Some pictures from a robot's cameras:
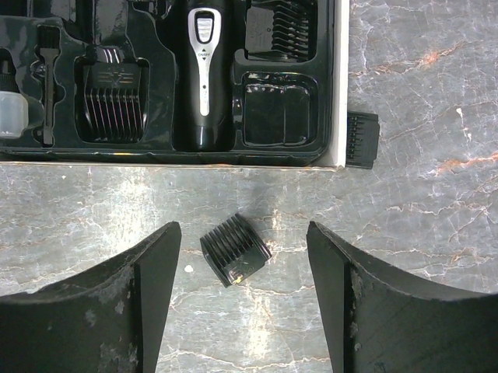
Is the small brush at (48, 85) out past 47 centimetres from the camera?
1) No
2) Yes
1

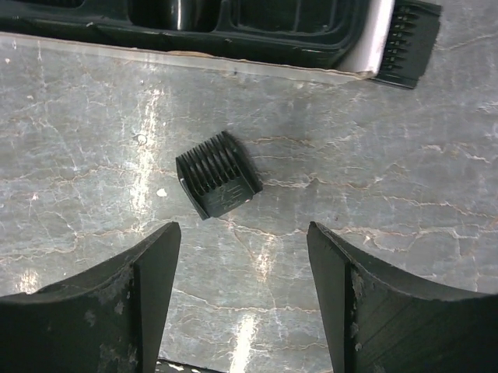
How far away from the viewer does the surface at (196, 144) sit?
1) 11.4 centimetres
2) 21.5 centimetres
2

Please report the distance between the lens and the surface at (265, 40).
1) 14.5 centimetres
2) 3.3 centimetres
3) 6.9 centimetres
1

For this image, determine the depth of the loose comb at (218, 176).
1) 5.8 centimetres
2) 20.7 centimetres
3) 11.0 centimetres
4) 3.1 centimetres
2

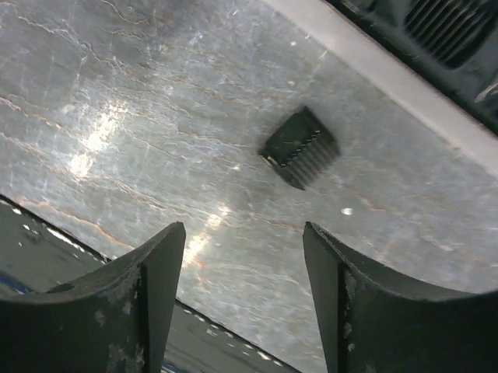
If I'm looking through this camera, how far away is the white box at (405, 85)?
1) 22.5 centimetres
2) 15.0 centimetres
1

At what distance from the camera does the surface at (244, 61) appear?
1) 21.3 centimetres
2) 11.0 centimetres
1

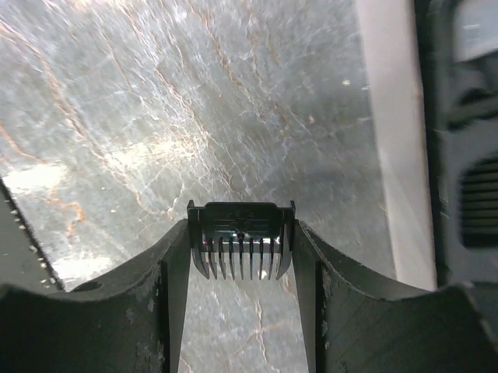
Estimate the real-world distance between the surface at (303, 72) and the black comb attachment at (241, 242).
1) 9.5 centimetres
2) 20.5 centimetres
1

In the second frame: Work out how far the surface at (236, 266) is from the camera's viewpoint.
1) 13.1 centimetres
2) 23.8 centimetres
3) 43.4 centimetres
2

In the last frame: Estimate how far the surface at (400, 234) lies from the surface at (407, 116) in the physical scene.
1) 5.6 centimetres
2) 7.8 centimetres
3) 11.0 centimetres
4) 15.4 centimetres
2

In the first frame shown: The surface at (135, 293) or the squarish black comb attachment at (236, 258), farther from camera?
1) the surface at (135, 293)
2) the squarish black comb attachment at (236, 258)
2

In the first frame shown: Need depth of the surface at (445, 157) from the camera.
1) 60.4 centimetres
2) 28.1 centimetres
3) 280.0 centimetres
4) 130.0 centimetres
2

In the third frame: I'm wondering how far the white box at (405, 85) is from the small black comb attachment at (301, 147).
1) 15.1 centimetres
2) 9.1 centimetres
2

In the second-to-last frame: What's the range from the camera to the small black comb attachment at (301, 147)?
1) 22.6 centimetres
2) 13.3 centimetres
1

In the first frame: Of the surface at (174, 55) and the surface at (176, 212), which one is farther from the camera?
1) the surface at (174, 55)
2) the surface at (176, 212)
2

